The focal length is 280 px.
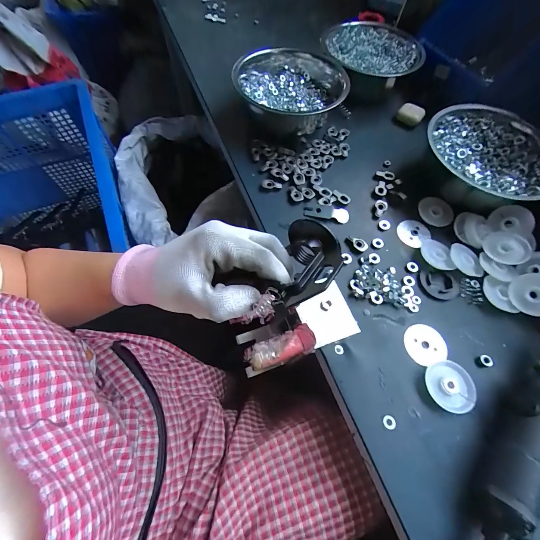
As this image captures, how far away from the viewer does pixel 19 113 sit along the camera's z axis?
23.40 inches

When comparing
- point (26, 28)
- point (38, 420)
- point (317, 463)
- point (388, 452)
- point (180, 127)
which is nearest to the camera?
point (38, 420)

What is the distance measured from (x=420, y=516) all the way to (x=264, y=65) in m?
0.611

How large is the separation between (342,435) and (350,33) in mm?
618

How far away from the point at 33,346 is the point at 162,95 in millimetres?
1312

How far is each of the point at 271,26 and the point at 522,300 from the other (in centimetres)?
70.7

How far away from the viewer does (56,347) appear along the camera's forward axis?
0.221 meters

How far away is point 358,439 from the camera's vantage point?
33.0 cm

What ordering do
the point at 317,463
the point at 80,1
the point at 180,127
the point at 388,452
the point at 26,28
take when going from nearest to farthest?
the point at 388,452
the point at 317,463
the point at 180,127
the point at 26,28
the point at 80,1

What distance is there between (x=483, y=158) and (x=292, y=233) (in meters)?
0.383

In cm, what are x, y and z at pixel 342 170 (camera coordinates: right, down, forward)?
(11.5, -16.1, 43.4)

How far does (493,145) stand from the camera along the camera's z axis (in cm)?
40.9

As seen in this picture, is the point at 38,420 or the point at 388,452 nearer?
the point at 38,420

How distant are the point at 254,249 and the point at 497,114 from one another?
46.0 centimetres

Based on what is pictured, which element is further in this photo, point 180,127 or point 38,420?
point 180,127

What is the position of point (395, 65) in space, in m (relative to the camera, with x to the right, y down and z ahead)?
(0.215, -0.354, 0.457)

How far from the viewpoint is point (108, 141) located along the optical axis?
0.763 m

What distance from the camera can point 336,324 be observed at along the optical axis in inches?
13.20

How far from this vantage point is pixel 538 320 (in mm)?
340

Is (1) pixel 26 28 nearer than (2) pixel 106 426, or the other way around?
(2) pixel 106 426

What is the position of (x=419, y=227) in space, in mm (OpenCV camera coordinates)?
(213, -63, 399)

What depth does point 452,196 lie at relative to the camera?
15.64 inches

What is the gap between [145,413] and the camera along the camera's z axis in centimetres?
31.4
